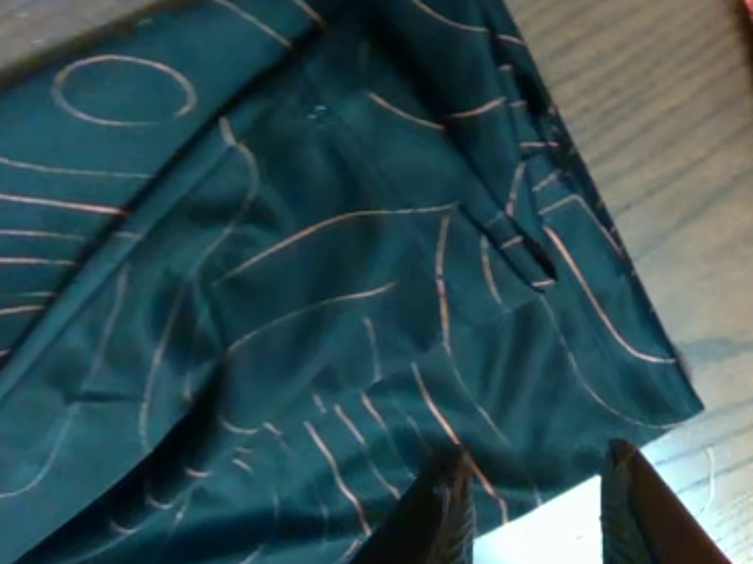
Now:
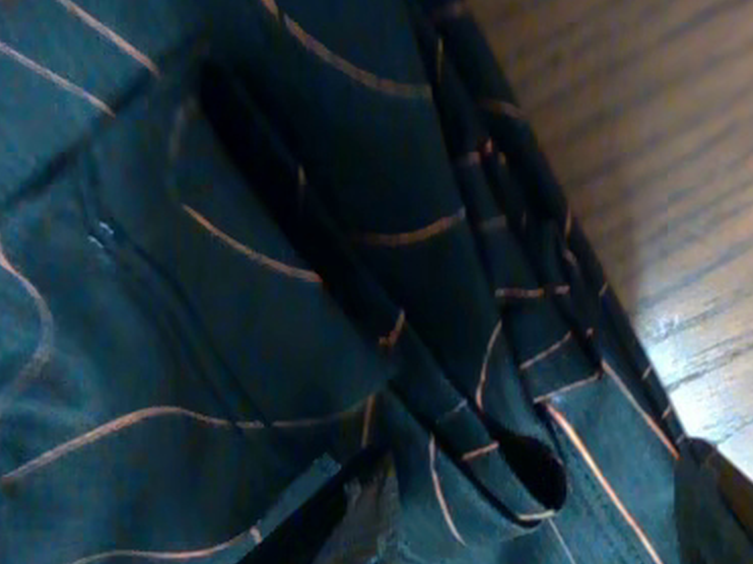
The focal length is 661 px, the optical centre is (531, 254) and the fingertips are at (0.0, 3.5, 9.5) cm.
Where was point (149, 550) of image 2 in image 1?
[341, 296]
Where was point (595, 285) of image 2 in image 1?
[568, 147]
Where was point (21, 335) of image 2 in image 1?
[239, 185]
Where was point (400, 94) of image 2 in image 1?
[470, 32]
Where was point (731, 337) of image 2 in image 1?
[649, 181]
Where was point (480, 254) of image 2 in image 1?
[510, 121]
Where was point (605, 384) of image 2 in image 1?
[579, 206]
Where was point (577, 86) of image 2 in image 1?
[555, 26]
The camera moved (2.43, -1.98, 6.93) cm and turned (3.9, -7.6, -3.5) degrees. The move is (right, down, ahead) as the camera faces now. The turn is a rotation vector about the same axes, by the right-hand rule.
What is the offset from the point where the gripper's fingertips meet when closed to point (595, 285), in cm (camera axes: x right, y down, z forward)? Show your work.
Same point in image 1: (568, 147)
Lens distortion: small
Without the rotation = (568, 147) rotated by (-3.9, 7.6, 3.5) degrees = (662, 197)
Shift in y = 197 - 285 = -88 px
Pixels from centre = 197 - 254 = -57 px
Depth = (focal length · move down - pixels from centre · move ahead) / shift = (661 · (-1.98) - (-57) · 6.93) / (-88) = (-1308.78 - (-395.01)) / (-88) = -913.77 / (-88) = 10.4 cm
Right of the camera = (x - centre x) · depth / focal length = (595 - 531) · 10.4 / 661 = 1.0 cm
Down from the camera = (y - centre y) · depth / focal length = (285 - 254) · 10.4 / 661 = 0.5 cm
From the fingertips = (right, down, depth) - fingertips = (1.0, 0.5, 10.4) - (0.0, 3.5, 9.5) = (1.0, -3.0, 0.9) cm
Is that point where the fingertips would close? no
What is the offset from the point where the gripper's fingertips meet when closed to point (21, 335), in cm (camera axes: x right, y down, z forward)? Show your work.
Same point in image 1: (239, 185)
Lens distortion: small
Without the rotation = (239, 185) rotated by (-3.9, 7.6, 3.5) degrees = (343, 218)
Shift in x = 343 - 21 = 322 px
Pixels from centre = 343 - 531 = -188 px
Depth = (focal length · move right - pixels from centre · move ahead) / shift = (661 · 2.43 - (-188) · 6.93) / 322 = (1606.23 - (-1302.84)) / 322 = 2909.07 / 322 = 9.0 cm
Right of the camera = (x - centre x) · depth / focal length = (21 - 531) · 9.0 / 661 = -6.9 cm
Down from the camera = (y - centre y) · depth / focal length = (335 - 254) · 9.0 / 661 = 1.1 cm
From the fingertips = (right, down, depth) - fingertips = (-6.9, 1.1, 9.0) - (0.0, 3.5, 9.5) = (-6.9, -2.4, -0.5) cm
Is that point where the fingertips would close? no
